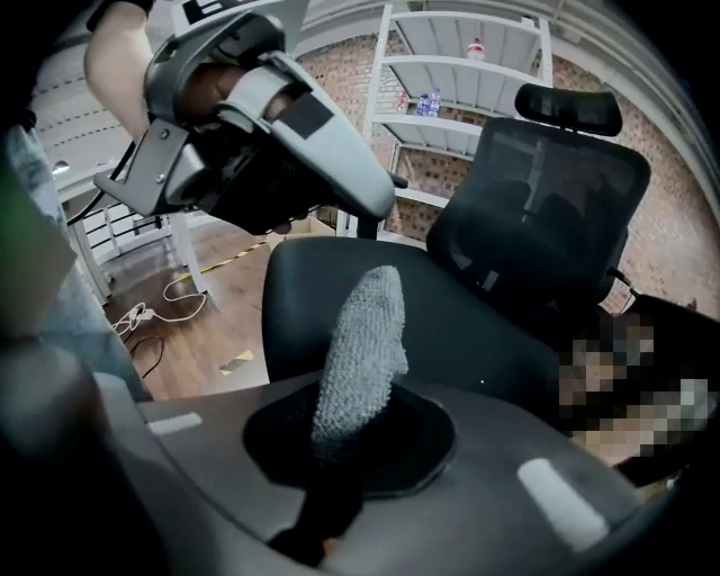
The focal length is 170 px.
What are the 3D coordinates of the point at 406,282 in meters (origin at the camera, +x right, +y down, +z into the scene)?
(0.088, -0.001, 0.288)

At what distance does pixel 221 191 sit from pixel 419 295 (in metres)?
0.274

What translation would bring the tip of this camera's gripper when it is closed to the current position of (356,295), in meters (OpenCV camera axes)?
(0.007, -0.046, -0.012)

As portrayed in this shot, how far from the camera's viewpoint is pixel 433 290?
0.292 m

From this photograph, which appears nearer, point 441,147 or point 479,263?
point 479,263

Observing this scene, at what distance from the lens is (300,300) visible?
199mm

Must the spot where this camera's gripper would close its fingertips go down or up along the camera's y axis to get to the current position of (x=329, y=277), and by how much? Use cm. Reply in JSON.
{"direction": "up", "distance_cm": 6.2}

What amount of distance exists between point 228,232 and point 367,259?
2.095 m

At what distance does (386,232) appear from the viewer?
1.623 meters

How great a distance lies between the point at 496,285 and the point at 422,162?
1406mm

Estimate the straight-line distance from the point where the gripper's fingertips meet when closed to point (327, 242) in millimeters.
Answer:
278

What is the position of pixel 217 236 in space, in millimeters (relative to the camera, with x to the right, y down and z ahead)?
(-1523, -515, 1536)

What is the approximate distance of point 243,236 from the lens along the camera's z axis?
1576 millimetres

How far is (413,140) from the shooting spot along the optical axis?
108.1 centimetres

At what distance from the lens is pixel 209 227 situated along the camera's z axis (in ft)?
5.810

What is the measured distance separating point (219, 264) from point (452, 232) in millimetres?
1473

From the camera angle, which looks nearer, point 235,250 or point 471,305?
point 471,305

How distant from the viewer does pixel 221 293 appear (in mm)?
849

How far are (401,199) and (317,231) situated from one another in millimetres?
857

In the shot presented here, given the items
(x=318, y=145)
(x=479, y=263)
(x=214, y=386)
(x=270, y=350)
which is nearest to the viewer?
(x=318, y=145)

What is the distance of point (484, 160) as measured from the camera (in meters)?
0.368

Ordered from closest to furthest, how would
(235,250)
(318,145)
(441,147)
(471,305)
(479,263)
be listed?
(318,145) → (471,305) → (479,263) → (441,147) → (235,250)

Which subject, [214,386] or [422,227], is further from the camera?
[422,227]

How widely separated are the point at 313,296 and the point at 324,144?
16.7cm

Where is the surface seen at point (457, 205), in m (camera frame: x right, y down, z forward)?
(0.291, -0.225, 0.422)

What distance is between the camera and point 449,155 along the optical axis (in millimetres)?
1110

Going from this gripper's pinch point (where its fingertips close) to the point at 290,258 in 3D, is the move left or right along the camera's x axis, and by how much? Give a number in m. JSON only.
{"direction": "left", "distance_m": 0.104}
